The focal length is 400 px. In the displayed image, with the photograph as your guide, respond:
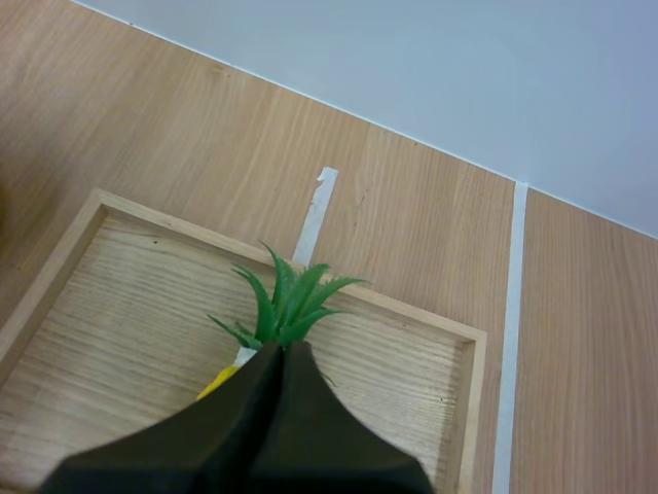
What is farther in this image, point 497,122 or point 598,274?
point 598,274

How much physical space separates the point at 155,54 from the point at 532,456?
15.75 inches

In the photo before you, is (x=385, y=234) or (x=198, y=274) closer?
(x=198, y=274)

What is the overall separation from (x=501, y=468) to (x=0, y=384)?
29.1 cm

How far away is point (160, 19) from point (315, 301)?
254mm

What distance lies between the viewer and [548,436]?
27.2 centimetres

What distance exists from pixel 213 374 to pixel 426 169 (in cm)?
22.7

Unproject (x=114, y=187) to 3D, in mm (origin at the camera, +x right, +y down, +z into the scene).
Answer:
(-143, -42, 261)

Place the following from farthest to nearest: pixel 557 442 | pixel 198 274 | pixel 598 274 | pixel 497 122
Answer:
pixel 598 274
pixel 497 122
pixel 557 442
pixel 198 274

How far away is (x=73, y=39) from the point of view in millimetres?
294

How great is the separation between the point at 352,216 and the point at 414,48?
0.121 metres

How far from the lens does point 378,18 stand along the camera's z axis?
250 millimetres

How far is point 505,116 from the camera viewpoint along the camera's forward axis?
0.962ft

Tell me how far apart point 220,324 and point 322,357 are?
64mm

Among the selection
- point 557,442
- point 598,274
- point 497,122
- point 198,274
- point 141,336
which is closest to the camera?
point 141,336

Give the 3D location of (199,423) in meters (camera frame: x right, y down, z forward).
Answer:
(-0.022, 0.029, 0.067)

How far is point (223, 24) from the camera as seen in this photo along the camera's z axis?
289 millimetres

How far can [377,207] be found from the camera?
306 millimetres

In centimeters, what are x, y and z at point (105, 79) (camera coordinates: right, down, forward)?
(-16.5, -12.5, 28.8)

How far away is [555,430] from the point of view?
27.5cm

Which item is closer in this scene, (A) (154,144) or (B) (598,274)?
(A) (154,144)

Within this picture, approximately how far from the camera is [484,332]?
26.1cm

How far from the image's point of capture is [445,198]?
32.6 centimetres
